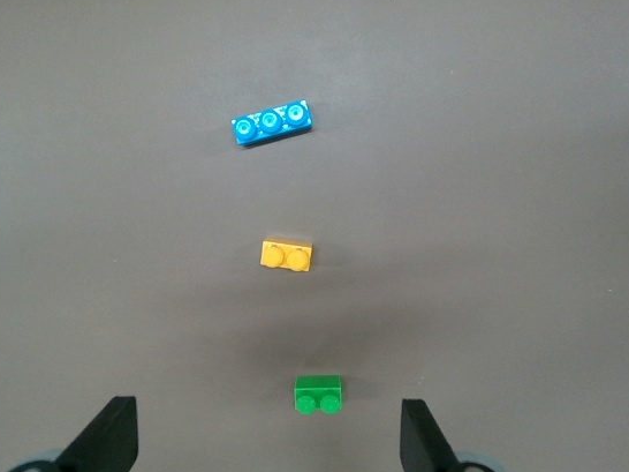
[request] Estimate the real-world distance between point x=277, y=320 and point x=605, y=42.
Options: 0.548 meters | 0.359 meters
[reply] 0.548 meters
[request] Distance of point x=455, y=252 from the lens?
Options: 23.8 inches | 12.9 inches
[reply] 23.8 inches
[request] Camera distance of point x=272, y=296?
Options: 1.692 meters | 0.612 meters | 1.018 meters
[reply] 0.612 meters
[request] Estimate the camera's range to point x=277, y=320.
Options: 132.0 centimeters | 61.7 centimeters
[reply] 61.7 centimeters
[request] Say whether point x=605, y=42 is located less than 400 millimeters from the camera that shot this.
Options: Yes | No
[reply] No
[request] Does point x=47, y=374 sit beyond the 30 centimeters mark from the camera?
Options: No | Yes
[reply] Yes
